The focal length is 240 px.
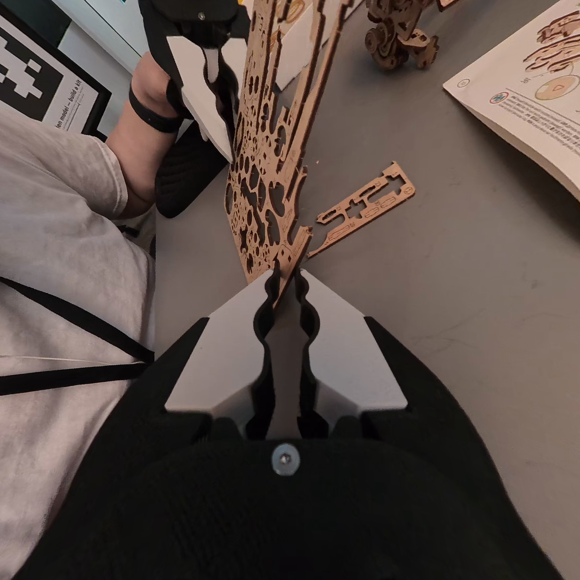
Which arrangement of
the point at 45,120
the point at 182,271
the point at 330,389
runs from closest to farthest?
the point at 330,389
the point at 182,271
the point at 45,120

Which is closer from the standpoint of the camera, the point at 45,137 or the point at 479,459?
the point at 479,459

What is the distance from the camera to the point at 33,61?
1.895 feet

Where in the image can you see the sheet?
(260, 201)

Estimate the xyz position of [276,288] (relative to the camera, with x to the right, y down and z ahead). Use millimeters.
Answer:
(-7, -1, 130)

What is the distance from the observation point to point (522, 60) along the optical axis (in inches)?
5.46

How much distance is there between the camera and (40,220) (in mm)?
247

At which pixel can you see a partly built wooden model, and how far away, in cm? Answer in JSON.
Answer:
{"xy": [398, 40], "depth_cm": 16.9}

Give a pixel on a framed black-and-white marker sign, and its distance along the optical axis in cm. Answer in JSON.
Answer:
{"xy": [37, 85], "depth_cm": 58.7}

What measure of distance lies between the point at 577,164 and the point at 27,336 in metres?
0.372

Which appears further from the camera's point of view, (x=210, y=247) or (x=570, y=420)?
(x=210, y=247)

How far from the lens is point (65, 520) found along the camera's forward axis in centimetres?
4.5

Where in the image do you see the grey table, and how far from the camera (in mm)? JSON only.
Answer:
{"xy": [439, 314], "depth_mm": 130}

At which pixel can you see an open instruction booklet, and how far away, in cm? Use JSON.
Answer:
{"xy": [533, 104], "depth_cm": 12.4}

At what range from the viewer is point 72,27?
1.717 meters

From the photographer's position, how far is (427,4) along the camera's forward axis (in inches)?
5.70

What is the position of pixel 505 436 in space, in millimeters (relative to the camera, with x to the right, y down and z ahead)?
(91, 62, 103)

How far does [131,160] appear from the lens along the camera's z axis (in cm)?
35.8

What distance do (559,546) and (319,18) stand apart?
8.68 inches

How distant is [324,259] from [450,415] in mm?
132

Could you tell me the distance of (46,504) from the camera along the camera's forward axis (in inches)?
7.43

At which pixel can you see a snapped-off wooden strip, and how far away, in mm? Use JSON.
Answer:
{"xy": [367, 211], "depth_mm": 169}

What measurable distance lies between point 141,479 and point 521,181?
0.192 meters
